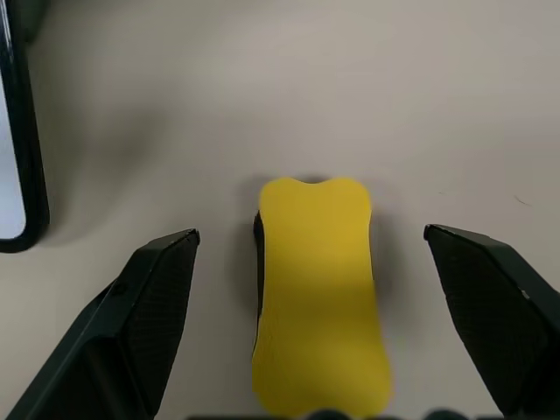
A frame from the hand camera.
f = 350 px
The z-distance from the camera to the point at (162, 145) is 12.3 centimeters.
The z-distance from the camera to the eraser at (321, 290) is 10.0 centimeters.
Comparing the point at (283, 231) and the point at (78, 358), the smaller distance from the camera belongs to the point at (78, 358).
From where the picture was taken, the point at (535, 346) is about 6.2 centimeters away.
